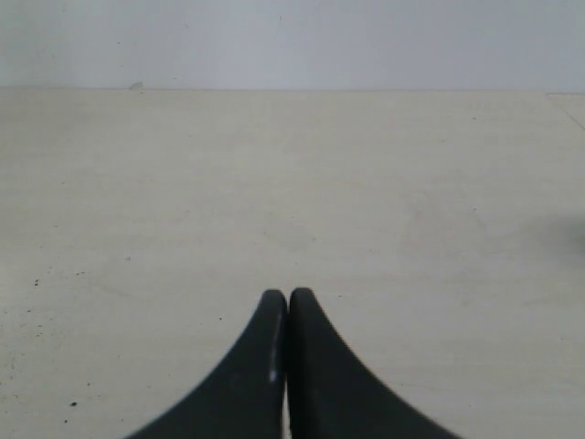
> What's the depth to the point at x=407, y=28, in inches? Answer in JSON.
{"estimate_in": 23.7}
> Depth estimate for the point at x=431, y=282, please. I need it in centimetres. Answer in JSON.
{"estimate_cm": 36.2}
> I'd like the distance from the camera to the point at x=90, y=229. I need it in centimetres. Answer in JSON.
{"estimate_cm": 41.2}
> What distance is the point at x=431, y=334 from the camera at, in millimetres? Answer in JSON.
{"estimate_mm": 323}
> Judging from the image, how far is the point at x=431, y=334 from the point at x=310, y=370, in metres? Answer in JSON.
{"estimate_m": 0.266}
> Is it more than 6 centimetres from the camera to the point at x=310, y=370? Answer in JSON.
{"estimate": true}
